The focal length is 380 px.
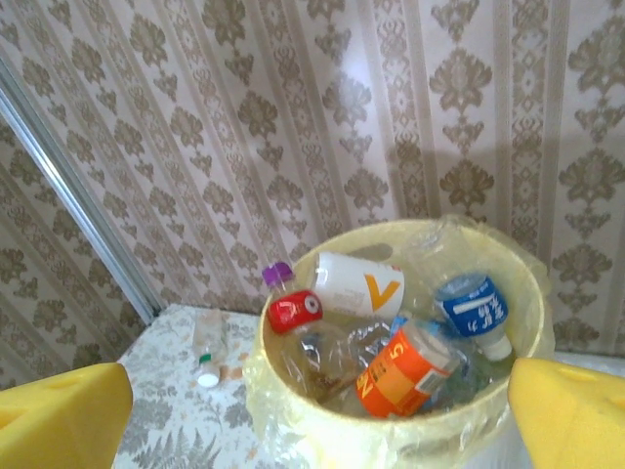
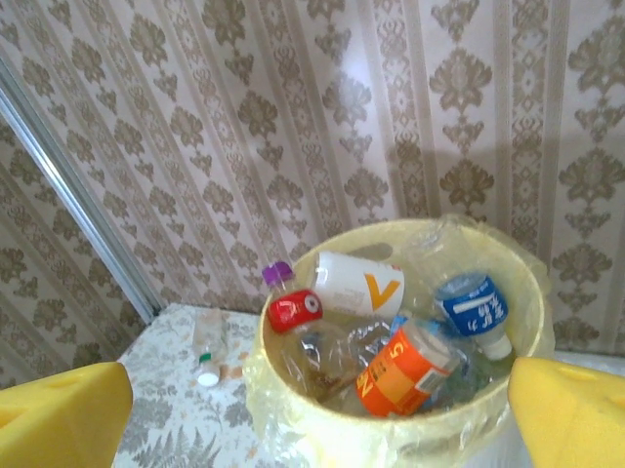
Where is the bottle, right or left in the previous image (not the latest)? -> left
